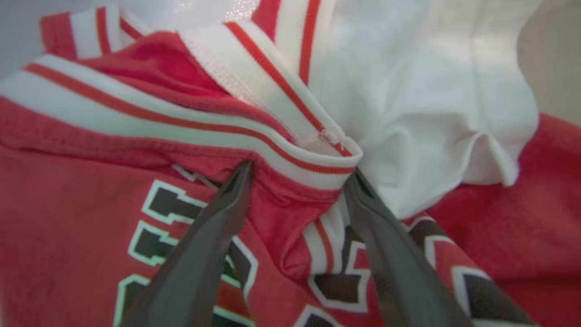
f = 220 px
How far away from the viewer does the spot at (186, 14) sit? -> I'd say 104 millimeters.
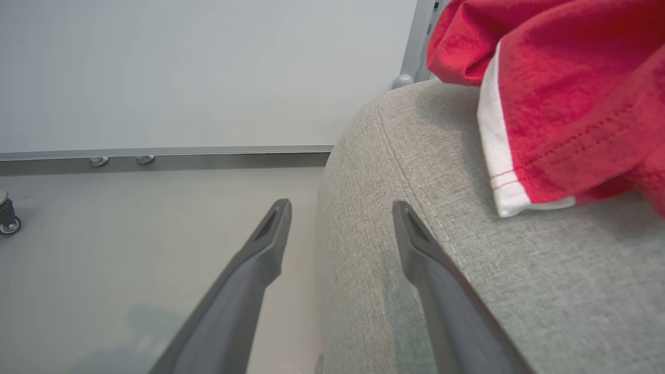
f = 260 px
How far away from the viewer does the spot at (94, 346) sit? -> I'd say 336 millimeters.
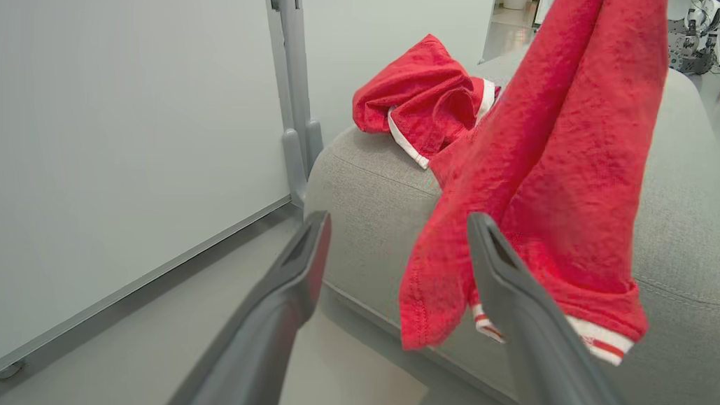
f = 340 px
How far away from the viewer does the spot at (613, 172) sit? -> I'd say 159 millimeters.
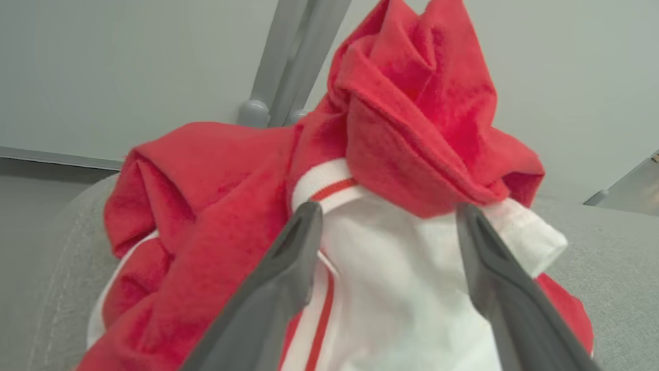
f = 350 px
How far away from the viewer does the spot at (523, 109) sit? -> I'd say 616 millimeters.
